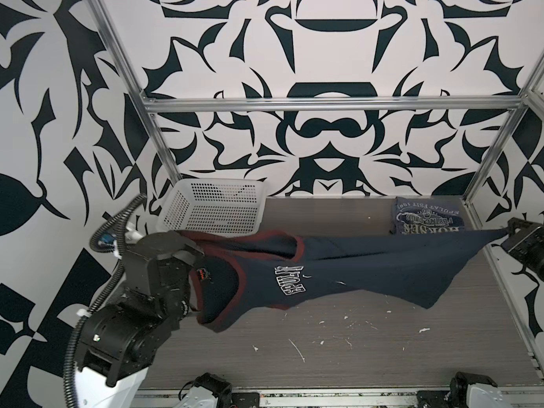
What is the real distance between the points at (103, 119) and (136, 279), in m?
0.661
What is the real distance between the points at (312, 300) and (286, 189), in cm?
52.5
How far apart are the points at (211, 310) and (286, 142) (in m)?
0.642
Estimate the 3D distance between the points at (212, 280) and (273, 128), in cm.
58.5
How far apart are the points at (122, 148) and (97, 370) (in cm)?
74.0
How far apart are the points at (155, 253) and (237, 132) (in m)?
0.786
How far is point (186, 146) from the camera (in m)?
1.096
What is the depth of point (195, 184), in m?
1.154
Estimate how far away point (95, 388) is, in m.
0.344
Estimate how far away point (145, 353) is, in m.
0.360
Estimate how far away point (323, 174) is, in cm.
119.1
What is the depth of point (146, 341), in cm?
35.6
